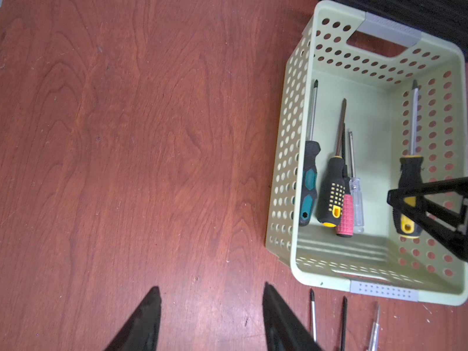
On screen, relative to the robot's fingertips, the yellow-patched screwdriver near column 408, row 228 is higher.
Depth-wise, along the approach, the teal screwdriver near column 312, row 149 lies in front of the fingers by 19.3 cm.
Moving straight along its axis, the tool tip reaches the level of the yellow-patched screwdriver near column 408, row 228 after 10.6 cm.
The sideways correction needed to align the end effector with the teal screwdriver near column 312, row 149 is 13.3 cm to the right.
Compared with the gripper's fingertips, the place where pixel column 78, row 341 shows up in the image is lower.
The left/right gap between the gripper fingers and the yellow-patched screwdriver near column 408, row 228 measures 21.3 cm to the right.
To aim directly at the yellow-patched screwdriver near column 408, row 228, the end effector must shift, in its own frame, down.
